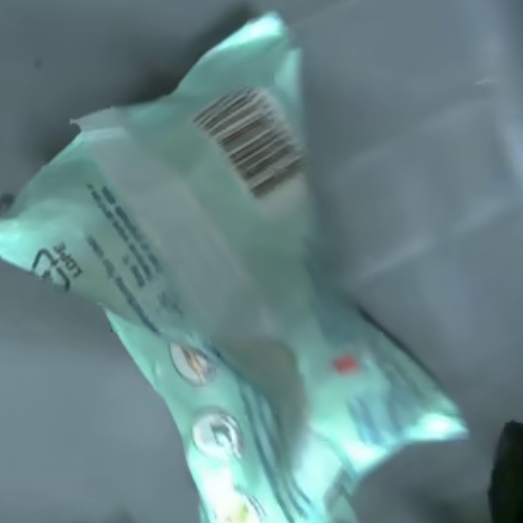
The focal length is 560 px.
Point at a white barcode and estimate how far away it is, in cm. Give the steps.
Position in the image: (244, 123)
Edge pixels: (229, 158), (282, 115)
Apparent span = sqrt((282 - 229)**2 + (158 - 115)**2) = 68 px
Actual span ~ 1.6 cm
Distance from the camera = focal length * actual span / apparent span = 560 * 1.6 / 68 = 13.2 cm
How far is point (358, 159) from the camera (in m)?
0.14
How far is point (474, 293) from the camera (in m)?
0.15
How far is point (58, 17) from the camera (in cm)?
13.0
